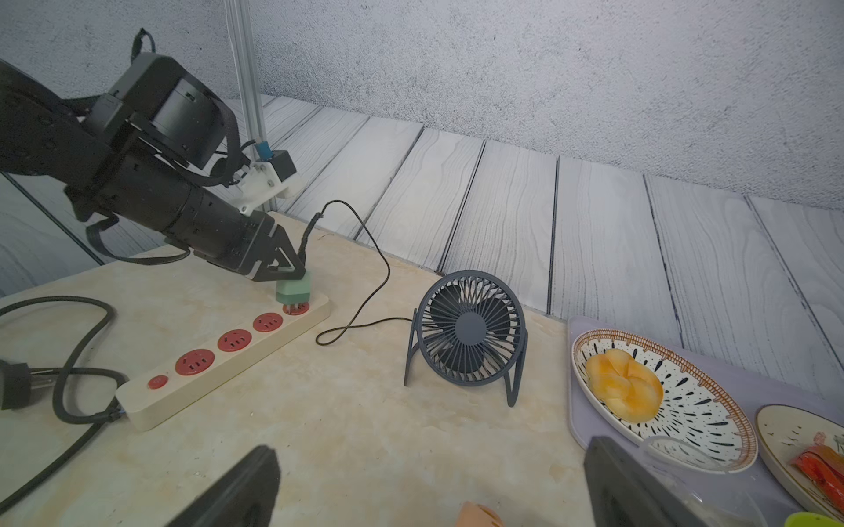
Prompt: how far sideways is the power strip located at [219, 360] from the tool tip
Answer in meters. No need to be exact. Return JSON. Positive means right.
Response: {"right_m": -0.23}

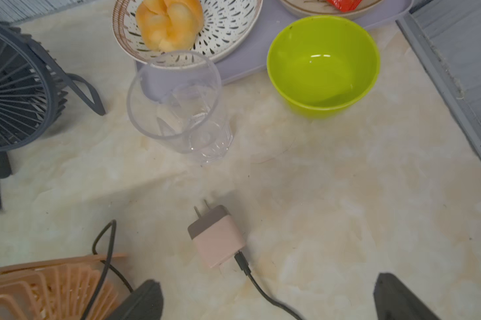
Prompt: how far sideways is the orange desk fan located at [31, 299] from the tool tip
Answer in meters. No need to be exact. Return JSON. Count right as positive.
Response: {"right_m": -0.14}

